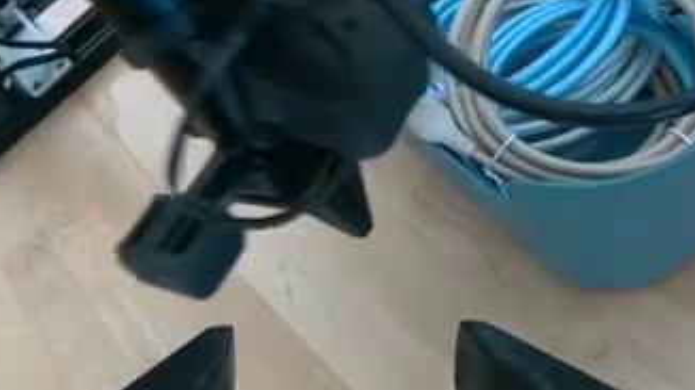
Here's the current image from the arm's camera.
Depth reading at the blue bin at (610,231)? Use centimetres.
28.9 cm
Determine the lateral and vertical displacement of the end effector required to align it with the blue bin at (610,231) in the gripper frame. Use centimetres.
right by 13.0 cm and down by 4.5 cm
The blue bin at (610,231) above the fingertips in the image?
yes
